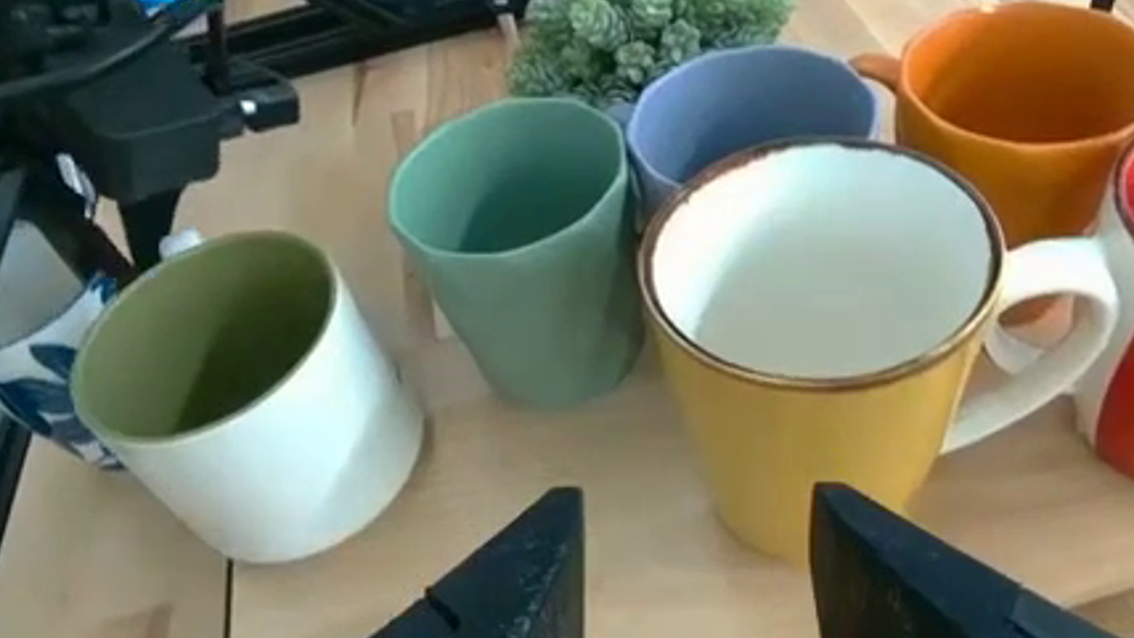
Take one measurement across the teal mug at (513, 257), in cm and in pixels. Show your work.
Physical size ≈ 11.9 cm
Opposite edges: (500, 102), (527, 403)
Size in pixels = sqrt((527 - 500)^2 + (403 - 102)^2) = 302 px
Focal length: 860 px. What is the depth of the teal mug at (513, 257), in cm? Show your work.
Distance = focal length * physical size / size in pixels = 860 * 11.9 / 302 = 33.9 cm
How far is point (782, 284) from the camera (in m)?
0.250
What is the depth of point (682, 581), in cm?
30.4
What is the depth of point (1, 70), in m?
0.291
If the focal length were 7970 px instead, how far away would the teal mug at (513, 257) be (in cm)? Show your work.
Distance = focal length * physical size / size in pixels = 7970 * 11.9 / 302 = 314.0 cm
